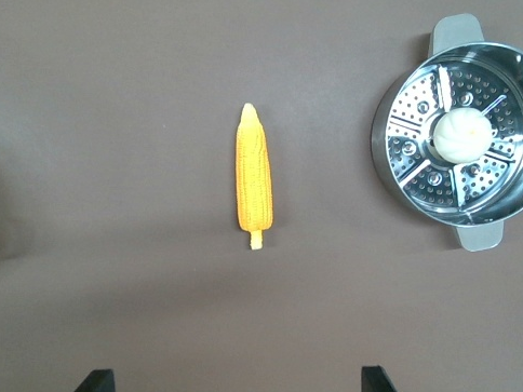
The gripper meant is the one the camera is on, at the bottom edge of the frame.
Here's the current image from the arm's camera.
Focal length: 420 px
if the hand moves 67 centimeters straight ahead, does it still fall short of the corn at pixel (254, 181)
No
